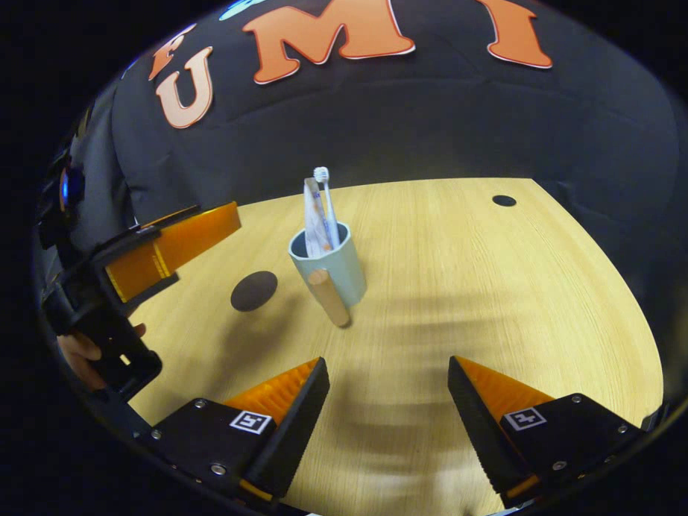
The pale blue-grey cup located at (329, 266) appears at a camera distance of 23.3 centimeters.
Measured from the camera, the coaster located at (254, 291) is 35.9 centimeters away.
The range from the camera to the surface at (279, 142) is 50.8 centimeters.
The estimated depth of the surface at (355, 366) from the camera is 22.2 centimeters.
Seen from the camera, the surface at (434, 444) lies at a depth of 13.4 centimeters.
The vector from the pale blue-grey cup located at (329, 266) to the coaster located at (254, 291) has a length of 18.3 centimeters.
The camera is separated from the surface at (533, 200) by 37.9 centimeters.
